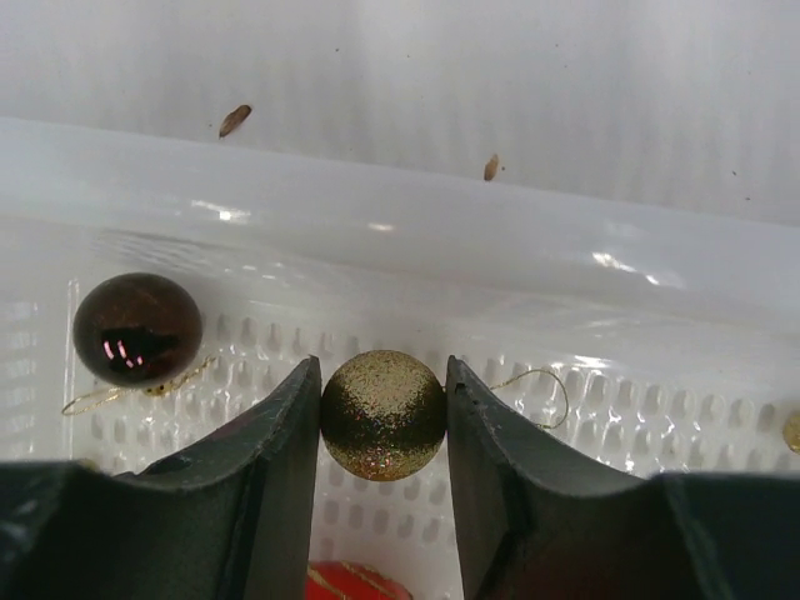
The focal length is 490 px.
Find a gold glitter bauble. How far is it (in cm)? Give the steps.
Pixel: (384, 403)
Opposite edges: (383, 350), (383, 480)
Span in pixels = 480 - 350 = 130 px
True span ~ 3.4 cm
Depth = focal length * true span / span in pixels = 490 * 3.4 / 130 = 12.8 cm
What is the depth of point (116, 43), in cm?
16.8
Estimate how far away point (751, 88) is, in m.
0.15
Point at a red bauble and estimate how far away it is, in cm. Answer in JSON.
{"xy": [334, 580], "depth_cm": 16.3}
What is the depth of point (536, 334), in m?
0.17
